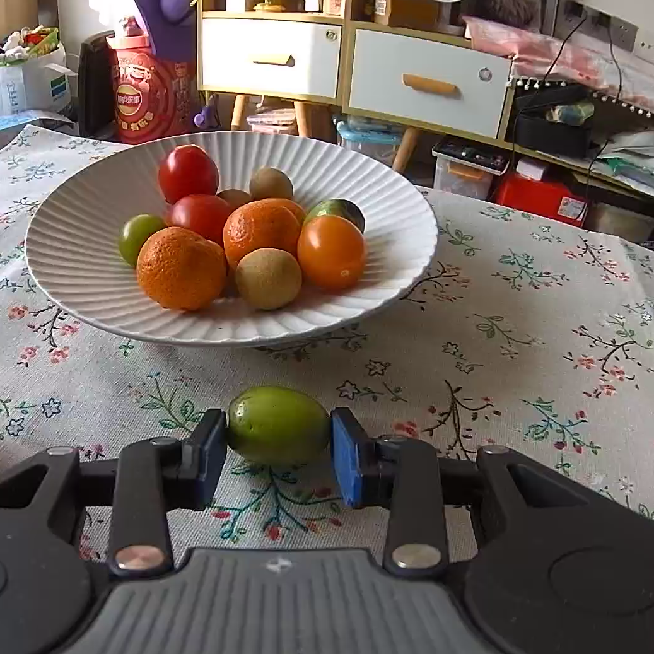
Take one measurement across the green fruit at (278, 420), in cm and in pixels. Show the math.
Physical size ≈ 2.3 cm
Endpoints: (278, 386), (278, 465)
Size in the image = 465 - 386 = 79 px
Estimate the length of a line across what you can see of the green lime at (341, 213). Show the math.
Physical size ≈ 2.6 cm
Endpoints: (311, 209), (363, 217)
Size in the image = √((363 - 311)² + (217 - 209)²) = 53 px
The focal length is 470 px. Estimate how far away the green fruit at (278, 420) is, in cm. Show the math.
Distance = focal length · physical size / size in the image = 470 · 2.3 / 79 = 13.7 cm
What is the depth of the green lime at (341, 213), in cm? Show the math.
Distance = focal length · physical size / size in the image = 470 · 2.6 / 53 = 23.1 cm
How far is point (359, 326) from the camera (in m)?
0.224
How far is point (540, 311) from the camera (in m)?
0.237
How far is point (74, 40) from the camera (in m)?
1.435
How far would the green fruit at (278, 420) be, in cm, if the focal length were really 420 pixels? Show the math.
Distance = focal length · physical size / size in the image = 420 · 2.3 / 79 = 12.2 cm
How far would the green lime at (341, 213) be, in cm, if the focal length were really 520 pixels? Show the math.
Distance = focal length · physical size / size in the image = 520 · 2.6 / 53 = 25.5 cm
